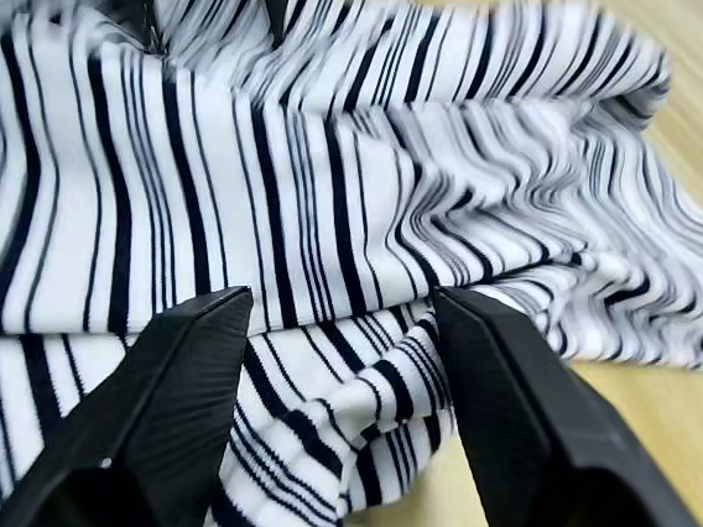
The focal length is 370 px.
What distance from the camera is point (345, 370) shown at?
0.11m

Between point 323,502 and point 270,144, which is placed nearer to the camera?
point 323,502

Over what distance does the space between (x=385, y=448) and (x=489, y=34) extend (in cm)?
17.8

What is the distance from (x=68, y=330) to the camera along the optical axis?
0.10 metres

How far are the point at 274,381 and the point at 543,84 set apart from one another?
180 millimetres

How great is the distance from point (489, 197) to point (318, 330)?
86mm

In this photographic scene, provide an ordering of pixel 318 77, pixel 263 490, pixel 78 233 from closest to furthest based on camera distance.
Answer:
pixel 263 490, pixel 78 233, pixel 318 77

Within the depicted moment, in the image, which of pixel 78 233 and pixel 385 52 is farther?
pixel 385 52

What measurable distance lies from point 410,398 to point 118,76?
12.9 cm

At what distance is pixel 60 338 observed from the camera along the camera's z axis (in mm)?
99

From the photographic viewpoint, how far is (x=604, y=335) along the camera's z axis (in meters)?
0.15

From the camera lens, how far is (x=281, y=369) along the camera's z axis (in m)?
0.11

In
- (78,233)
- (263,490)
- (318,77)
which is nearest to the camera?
(263,490)

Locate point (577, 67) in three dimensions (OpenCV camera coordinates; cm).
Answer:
(10.7, -9.3, 18.2)

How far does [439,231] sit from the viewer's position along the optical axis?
139 millimetres

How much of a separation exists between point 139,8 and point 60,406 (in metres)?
0.16

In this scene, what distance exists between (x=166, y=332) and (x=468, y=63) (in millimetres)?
169

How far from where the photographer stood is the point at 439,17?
17.6 centimetres

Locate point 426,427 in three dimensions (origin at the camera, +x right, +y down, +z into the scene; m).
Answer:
(0.018, 0.040, 0.090)

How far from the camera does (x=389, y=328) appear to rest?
120 millimetres

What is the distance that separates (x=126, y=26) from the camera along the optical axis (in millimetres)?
157

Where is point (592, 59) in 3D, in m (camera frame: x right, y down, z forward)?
(0.114, -0.097, 0.182)

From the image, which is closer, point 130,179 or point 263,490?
point 263,490
